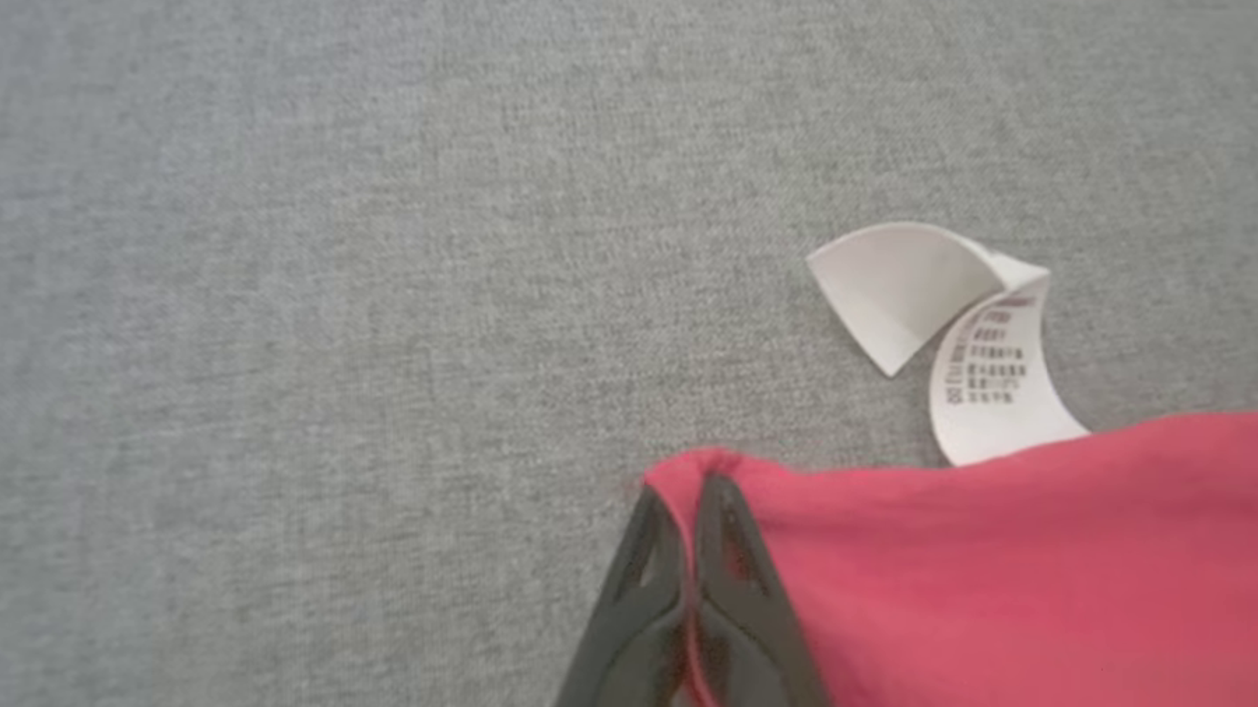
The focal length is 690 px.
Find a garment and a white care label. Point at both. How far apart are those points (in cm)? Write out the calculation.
Garment: pixel (1195, 635), depth ≈ 9.8 cm
White care label: pixel (909, 278), depth ≈ 10.8 cm
Difference across the image ≈ 6.7 cm
Depth difference = 10.8 - 9.8 = 1.0 cm
Distance = √(difference across the image² + depth difference²) = √(6.7² + 1.0²) = 6.8 cm
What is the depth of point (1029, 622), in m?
0.097
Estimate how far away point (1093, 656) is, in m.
0.095
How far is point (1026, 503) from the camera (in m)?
0.101
